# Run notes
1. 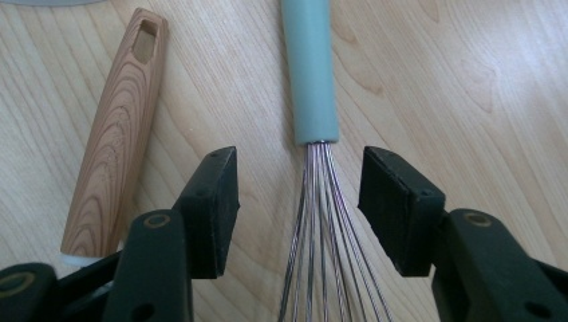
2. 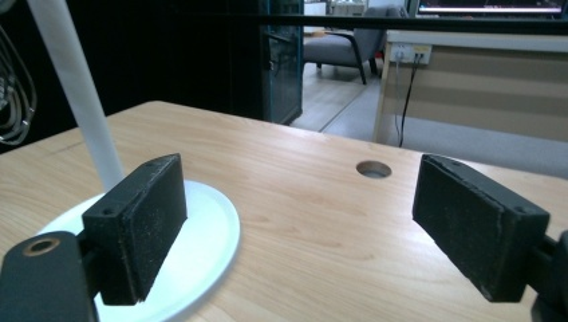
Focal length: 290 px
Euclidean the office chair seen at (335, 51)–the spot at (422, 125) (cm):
127.4
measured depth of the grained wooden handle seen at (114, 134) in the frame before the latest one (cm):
12.9
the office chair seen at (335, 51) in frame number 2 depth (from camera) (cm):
298.6
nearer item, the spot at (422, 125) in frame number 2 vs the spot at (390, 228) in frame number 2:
spot at (390, 228) in frame number 2
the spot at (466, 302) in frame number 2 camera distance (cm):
23.7
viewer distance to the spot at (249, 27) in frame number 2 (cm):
140.6
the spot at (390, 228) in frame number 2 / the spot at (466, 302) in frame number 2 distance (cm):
9.4
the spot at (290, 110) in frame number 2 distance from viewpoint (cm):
204.3
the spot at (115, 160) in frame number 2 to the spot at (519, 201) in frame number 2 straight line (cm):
26.5
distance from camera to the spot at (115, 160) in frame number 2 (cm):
24.5
